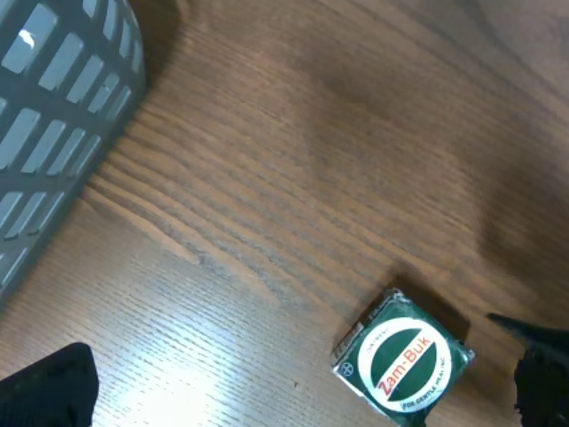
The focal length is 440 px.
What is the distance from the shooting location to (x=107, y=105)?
0.237 m

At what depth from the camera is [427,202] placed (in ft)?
0.944

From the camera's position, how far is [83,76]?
194mm

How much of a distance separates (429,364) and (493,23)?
0.230m

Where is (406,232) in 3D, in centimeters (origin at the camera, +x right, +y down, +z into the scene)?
(8.2, 1.3, 28.8)

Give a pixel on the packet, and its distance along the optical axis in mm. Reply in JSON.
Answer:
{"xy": [403, 360], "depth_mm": 258}

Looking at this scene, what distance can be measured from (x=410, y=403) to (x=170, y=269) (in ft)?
0.565

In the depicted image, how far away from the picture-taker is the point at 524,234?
0.935 ft

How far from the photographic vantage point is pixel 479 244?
0.286 metres

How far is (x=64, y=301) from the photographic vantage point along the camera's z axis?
293 millimetres

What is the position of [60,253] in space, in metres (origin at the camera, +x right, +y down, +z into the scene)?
(-0.149, 0.027, 0.294)

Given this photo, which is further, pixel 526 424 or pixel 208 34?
pixel 208 34

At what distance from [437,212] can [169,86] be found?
7.82 inches

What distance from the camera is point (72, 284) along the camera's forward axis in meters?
0.294

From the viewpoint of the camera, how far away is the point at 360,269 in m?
0.288

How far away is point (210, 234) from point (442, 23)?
0.697ft

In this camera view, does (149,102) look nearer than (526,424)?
No
